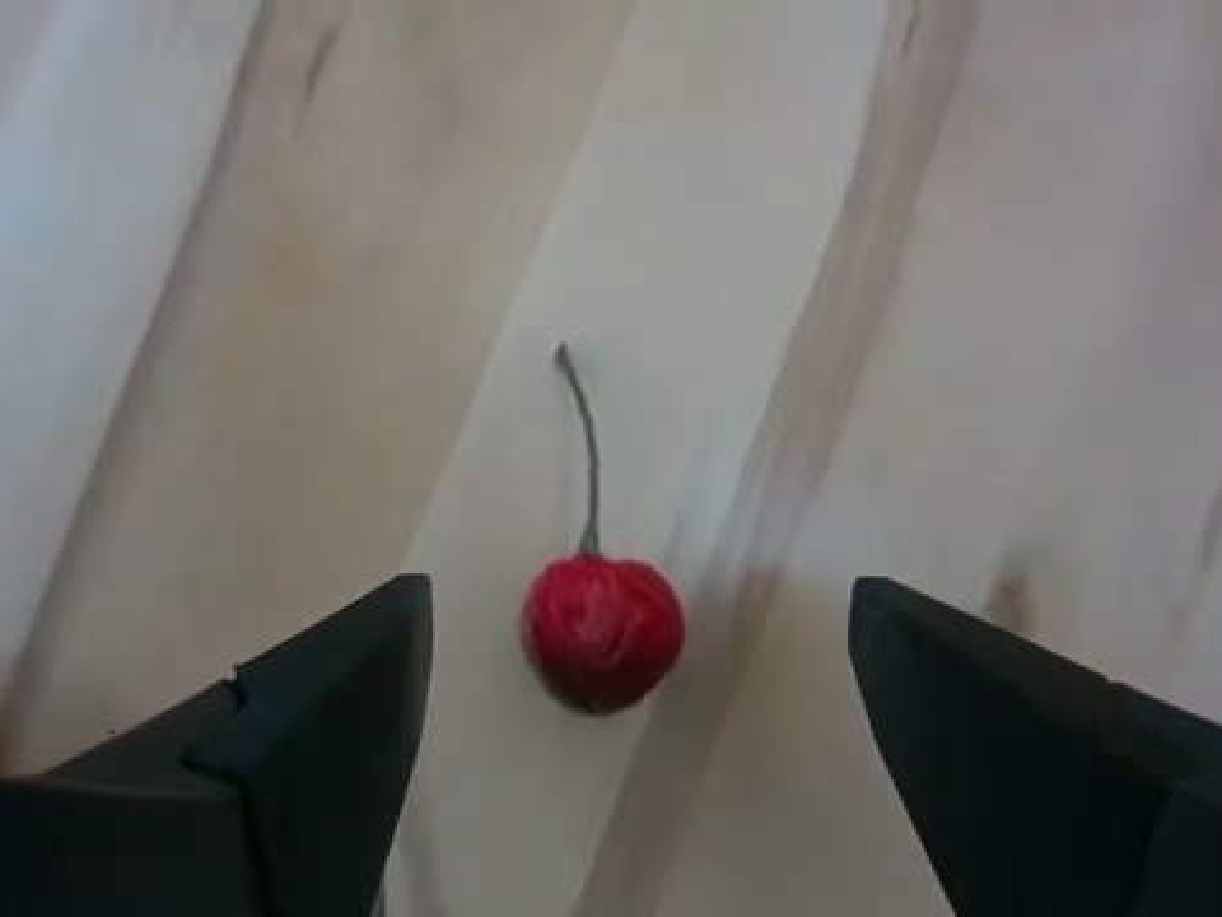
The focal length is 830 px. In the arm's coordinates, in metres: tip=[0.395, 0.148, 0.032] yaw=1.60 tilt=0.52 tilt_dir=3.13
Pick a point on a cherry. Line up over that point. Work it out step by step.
Cherry: pixel (602, 627)
Going straight down, the gripper lands at: (643, 610)
Offset right in the image: about -0.005 m
Offset up in the image: about -0.002 m
Image right, in the arm's axes = (cos(yaw), sin(yaw)) = (cos(1.60), sin(1.60)) = (-0.029, 1.000)
Image up, in the arm's axes = (-sin(yaw), cos(yaw)) = (-1.000, -0.029)
Move = offset right * image right + offset up * image up = -0.005 * (-0.029, 1.000) + (-0.002) * (-1.000, -0.029) = (0.002, -0.005) m
New position = tip + move = (0.395, 0.148) + (0.002, -0.005) = (0.397, 0.143) m
Distance to move = sqrt(0.002^2 + (-0.005)^2) = 0.005 m
Lined up before the move (within 0.02 m)? 0.005 < 0.02, so yes
